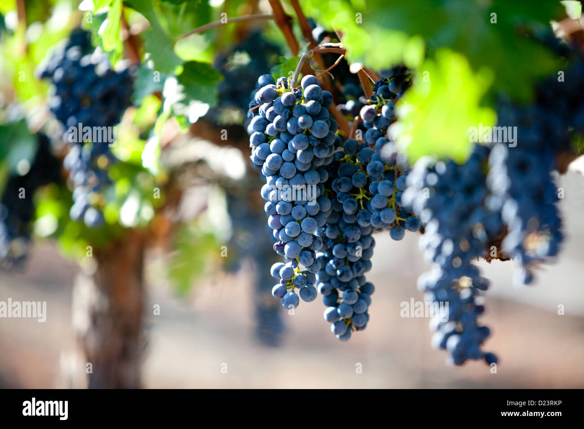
the grape cluster at (362,216) real width	0.065 metres.
measured depth of the grape stem at (228,21)	0.547 metres.
the green grape leaf at (443,109) camera depth	0.348 metres.
the grape cluster at (362,216) long side	0.190 metres.
